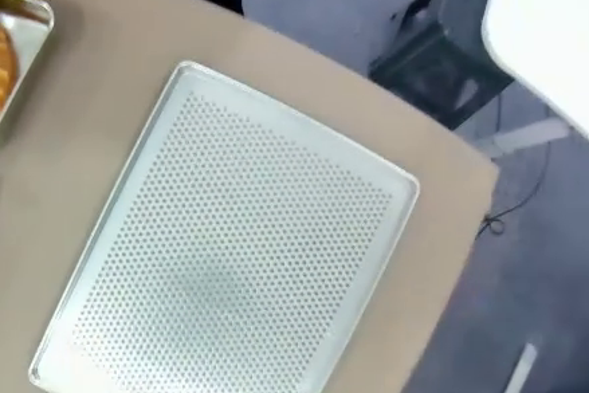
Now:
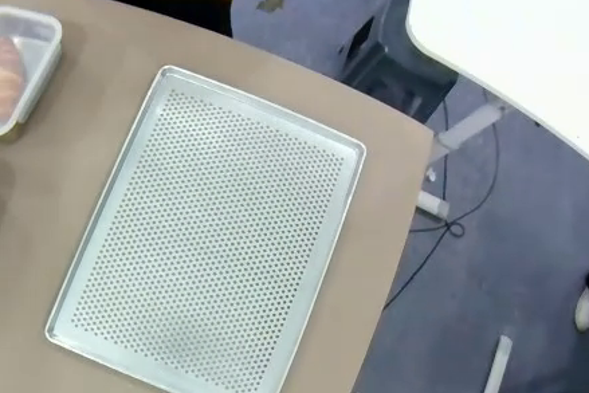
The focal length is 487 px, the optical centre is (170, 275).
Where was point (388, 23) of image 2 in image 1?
[451, 1]
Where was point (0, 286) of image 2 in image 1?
out of view
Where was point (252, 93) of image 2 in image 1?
[289, 103]
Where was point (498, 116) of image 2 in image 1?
[565, 133]
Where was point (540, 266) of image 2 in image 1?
[576, 274]
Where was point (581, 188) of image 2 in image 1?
out of view
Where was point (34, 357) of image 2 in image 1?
out of view
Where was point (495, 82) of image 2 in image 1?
[574, 111]
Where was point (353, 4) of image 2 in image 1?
out of view
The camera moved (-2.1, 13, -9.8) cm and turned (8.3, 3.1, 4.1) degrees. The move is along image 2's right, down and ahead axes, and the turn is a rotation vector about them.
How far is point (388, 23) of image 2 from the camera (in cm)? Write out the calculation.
In image 1: (451, 1)
Lens distortion: too large to triangulate
Depth by eye ≈ 113.6 cm
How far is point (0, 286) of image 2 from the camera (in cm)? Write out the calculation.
In image 1: out of view, so can't triangulate
Depth by eye ≈ 62.3 cm
